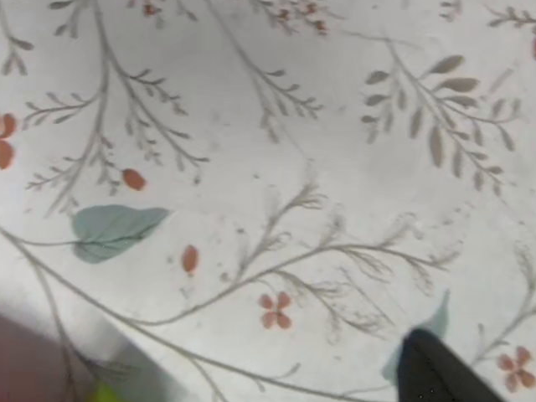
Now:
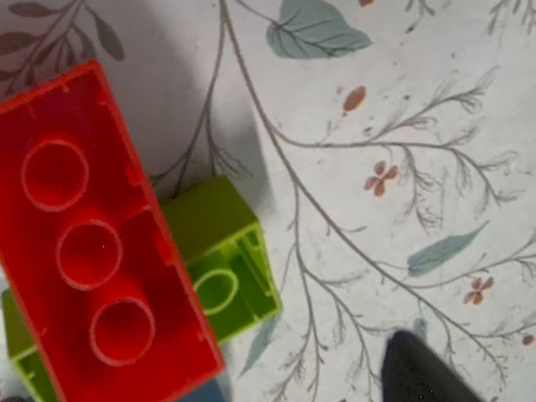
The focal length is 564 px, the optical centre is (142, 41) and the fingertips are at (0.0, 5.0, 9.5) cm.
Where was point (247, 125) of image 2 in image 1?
[107, 330]
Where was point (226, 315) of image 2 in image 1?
out of view
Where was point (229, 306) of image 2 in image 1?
out of view
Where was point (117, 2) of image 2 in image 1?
out of view
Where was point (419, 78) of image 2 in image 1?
[238, 210]
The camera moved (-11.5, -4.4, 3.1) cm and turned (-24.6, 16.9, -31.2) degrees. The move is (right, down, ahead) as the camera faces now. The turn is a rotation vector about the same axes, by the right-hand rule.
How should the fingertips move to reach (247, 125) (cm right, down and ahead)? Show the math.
In image 1: (107, 330)
Lens distortion: small
With the camera's turn undone = (107, 330) rotated by (24.6, -16.9, 31.2) degrees = (-133, -14)
Parallax in x = -133 - 247 = -380 px
Pixels from centre = -133 - 142 = -275 px
Depth = (focal length × move right - pixels from centre × move ahead) / parallax = (564 × (-11.5) - (-275) × 3.1) / (-380) = (-6486 - (-852.5)) / (-380) = -5633.5 / (-380) = 14.8 cm
Right of the camera = (x - centre x) × depth / focal length = (247 - 142) × 14.8 / 564 = 2.8 cm
Down from the camera = (y - centre y) × depth / focal length = (125 - 41) × 14.8 / 564 = 2.2 cm
From the fingertips = (right, down, depth) - fingertips = (2.8, 2.2, 14.8) - (0.0, 5.0, 9.5) = (2.8, -2.8, 5.3) cm
Between the fingers? no
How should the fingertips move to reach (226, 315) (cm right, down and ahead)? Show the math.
In image 1: out of view, so can't triangulate
Estimated depth ≈ 14.4 cm
Right of the camera ≈ 2.2 cm
Down from the camera ≈ 6.5 cm
From the fingertips = (right, down, depth) - fingertips = (2.2, 6.5, 14.4) - (0.0, 5.0, 9.5) = (2.2, 1.5, 4.9) cm
Between the fingers? no
